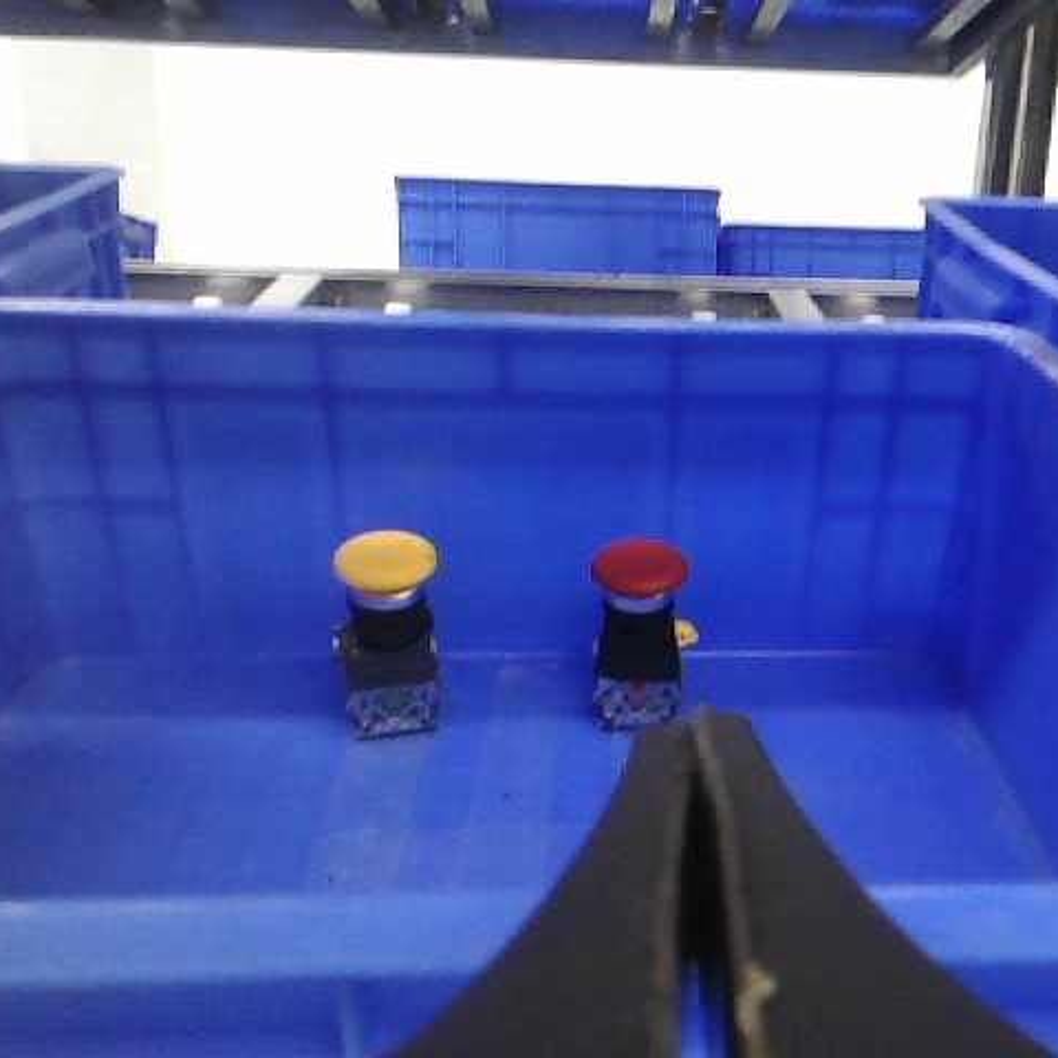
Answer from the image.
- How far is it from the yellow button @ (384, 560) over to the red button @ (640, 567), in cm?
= 9.5
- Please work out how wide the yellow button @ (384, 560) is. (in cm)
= 3.7
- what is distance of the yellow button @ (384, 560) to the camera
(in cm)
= 40.2
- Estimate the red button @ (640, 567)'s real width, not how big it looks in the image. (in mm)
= 36
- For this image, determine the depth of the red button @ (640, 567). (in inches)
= 16.2
